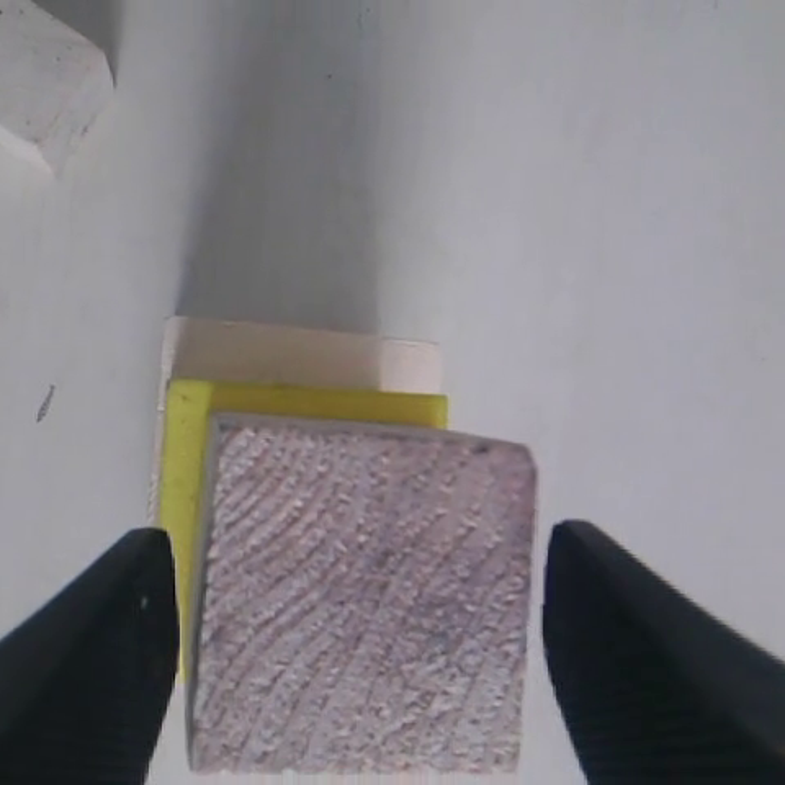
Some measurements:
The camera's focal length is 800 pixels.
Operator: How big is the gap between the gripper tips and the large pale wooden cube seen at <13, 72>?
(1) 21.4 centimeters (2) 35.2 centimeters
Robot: 1
